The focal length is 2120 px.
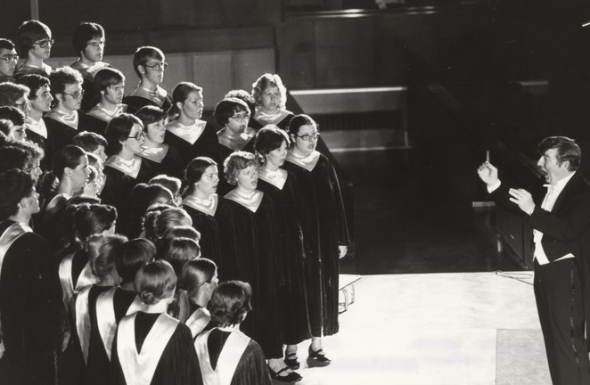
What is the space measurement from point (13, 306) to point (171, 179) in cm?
127

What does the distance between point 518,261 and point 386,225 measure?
0.82 metres

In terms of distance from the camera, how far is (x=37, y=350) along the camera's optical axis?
1050cm

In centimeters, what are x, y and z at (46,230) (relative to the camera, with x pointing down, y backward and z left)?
(19, -1052, 123)

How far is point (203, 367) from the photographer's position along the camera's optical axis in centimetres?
972

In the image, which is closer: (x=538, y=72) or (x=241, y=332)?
(x=241, y=332)

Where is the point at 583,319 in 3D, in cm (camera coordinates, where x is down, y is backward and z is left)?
(62, -1039, -142)

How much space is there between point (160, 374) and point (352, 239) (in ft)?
8.46

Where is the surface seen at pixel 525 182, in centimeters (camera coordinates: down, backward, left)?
(-5, -1134, -123)

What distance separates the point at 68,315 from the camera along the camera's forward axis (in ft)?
33.4

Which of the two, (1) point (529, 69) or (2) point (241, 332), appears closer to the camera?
(2) point (241, 332)

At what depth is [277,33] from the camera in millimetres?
12980

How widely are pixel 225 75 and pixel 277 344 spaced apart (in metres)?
1.58

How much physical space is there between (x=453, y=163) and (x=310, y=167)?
1160 mm

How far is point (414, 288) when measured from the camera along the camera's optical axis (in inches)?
471

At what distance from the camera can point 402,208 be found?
1240cm

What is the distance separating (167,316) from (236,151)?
219 cm

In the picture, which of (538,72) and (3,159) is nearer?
(3,159)

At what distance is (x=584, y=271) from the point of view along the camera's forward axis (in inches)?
410

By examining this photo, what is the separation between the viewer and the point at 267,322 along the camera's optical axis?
38.3ft

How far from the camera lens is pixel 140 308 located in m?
9.50
